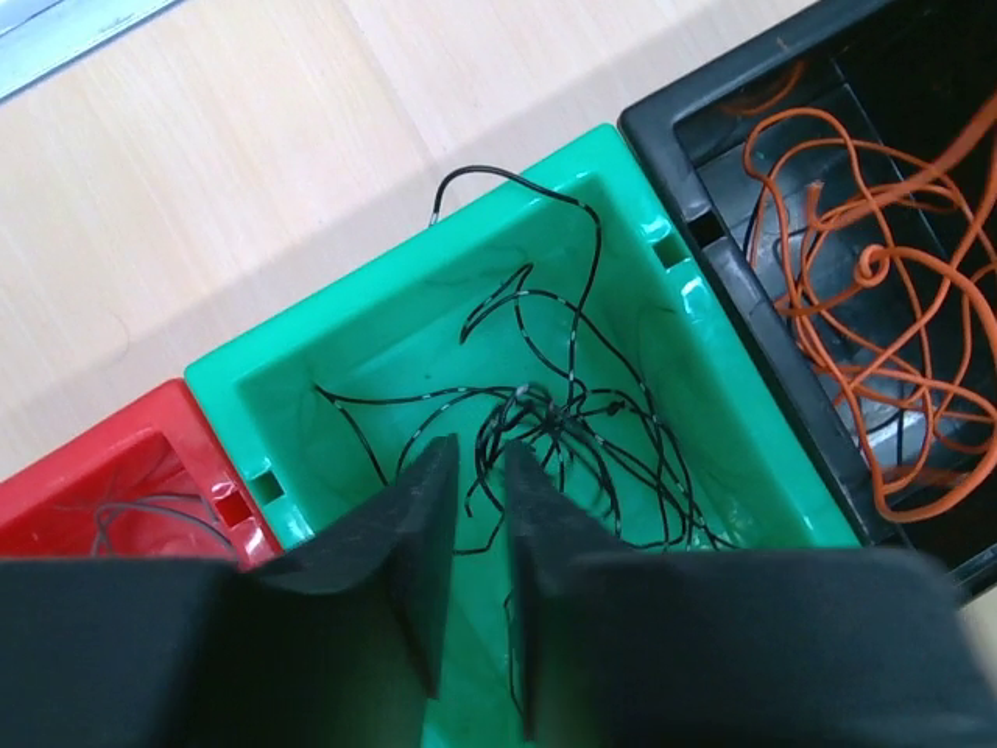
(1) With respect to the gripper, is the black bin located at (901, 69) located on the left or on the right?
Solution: right
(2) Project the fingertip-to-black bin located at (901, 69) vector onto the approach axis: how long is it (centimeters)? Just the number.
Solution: 12.1
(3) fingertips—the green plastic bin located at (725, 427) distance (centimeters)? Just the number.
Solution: 6.4
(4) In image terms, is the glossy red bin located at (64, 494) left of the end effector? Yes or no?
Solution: Yes.
